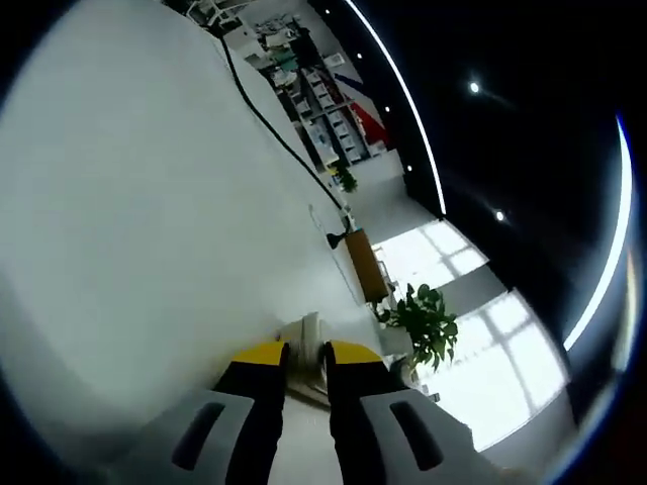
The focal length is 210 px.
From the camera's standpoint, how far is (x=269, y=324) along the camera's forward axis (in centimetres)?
14.4

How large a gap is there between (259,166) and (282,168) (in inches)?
4.46

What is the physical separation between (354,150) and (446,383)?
5410 mm

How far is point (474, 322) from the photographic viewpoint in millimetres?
2147

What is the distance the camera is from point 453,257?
3357mm

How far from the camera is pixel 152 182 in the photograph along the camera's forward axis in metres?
0.084

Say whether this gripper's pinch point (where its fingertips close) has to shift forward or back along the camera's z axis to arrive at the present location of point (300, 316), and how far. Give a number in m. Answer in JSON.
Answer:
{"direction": "forward", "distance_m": 0.075}

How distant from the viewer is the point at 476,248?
3.226 metres

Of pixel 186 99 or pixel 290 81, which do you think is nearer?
pixel 186 99

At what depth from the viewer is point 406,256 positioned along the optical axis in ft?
13.020

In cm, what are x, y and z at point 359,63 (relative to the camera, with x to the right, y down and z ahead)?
(115.4, -500.1, 424.3)

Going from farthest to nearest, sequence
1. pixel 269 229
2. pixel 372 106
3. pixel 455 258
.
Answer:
pixel 372 106 > pixel 455 258 > pixel 269 229

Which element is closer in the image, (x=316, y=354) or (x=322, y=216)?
(x=316, y=354)

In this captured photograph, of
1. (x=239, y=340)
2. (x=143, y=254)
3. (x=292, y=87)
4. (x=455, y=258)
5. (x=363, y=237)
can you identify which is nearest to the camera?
(x=143, y=254)

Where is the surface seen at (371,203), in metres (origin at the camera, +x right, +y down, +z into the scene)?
(1.509, -1.147, 5.801)

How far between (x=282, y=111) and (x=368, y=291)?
0.762 meters

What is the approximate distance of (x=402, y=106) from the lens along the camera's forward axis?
417.2cm

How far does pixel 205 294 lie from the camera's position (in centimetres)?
10.0

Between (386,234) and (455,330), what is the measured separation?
418.8 centimetres

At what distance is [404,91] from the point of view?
3.075m

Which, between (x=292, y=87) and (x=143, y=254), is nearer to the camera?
(x=143, y=254)

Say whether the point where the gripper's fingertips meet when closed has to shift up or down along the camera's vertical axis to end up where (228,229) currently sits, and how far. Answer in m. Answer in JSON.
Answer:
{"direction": "up", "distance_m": 0.061}

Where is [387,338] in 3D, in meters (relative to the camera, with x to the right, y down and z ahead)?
(0.308, 0.414, 0.841)

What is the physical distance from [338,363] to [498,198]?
3713 mm

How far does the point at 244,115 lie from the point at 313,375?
320 mm

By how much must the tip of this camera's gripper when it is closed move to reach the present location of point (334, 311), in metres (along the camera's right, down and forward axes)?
(0.028, 0.051, 0.190)

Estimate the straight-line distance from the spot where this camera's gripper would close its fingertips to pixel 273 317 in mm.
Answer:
43
